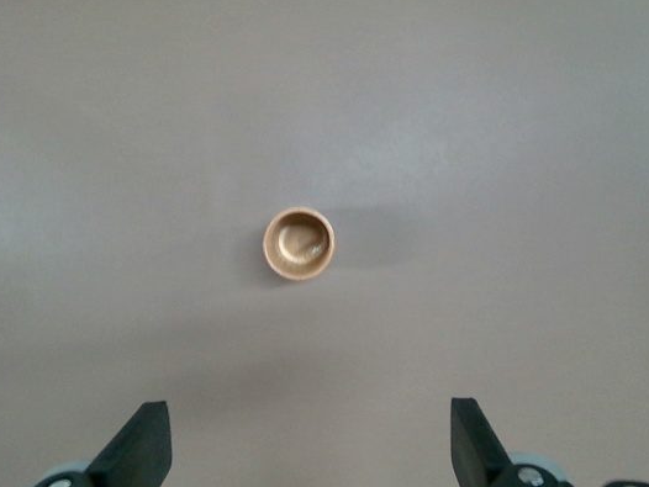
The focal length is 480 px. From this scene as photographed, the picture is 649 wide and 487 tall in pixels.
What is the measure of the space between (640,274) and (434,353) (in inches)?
12.53

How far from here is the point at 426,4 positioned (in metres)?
0.644

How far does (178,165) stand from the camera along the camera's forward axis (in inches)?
25.83

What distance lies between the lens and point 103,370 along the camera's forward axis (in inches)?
26.50

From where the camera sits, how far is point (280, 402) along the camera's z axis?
67.6 cm

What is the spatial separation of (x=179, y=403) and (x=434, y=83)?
0.570 meters

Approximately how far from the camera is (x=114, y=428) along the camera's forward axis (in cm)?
67.8

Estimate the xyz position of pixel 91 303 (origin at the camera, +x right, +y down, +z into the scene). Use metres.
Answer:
(-0.319, 0.083, 0.668)

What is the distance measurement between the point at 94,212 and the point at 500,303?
0.577 meters

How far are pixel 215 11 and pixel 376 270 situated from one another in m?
0.417

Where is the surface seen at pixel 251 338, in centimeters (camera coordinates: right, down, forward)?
(-10.1, 13.2, 67.1)

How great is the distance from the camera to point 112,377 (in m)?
0.674

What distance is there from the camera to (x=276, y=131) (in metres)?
0.653

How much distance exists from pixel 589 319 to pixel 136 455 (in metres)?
0.693

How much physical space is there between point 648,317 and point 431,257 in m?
0.330

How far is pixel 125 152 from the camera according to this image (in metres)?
0.655

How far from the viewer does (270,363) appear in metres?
0.673

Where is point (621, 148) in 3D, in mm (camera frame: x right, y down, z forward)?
(421, -135, 654)

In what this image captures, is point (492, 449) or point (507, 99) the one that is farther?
point (507, 99)

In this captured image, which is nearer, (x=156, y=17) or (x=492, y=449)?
(x=492, y=449)
